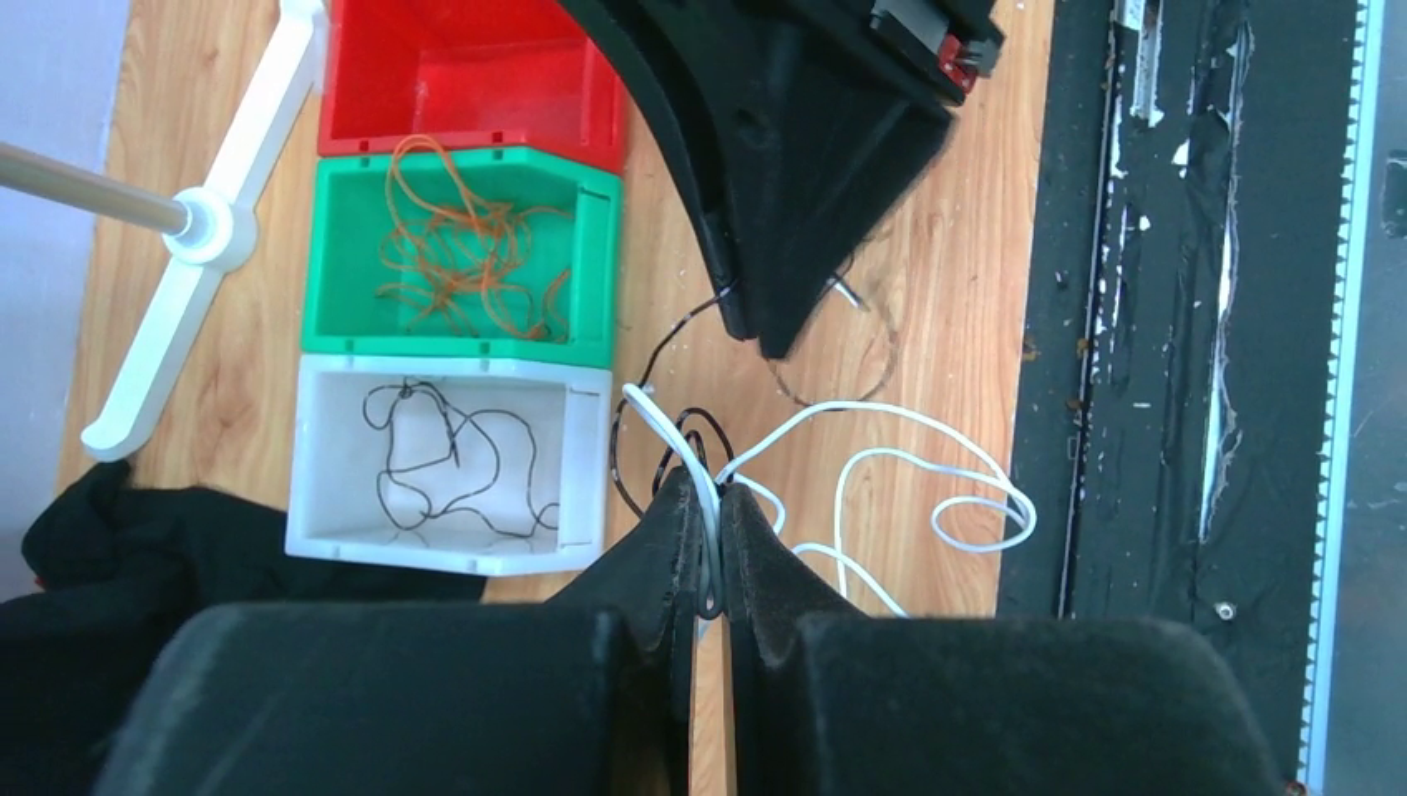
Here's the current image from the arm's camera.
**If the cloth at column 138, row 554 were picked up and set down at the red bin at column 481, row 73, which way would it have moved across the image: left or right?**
right

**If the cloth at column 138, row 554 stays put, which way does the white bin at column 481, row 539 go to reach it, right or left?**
left

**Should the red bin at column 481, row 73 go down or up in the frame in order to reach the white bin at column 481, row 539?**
down

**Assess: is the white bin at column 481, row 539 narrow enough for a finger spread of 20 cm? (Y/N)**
Y

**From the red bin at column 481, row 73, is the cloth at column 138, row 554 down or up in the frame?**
down

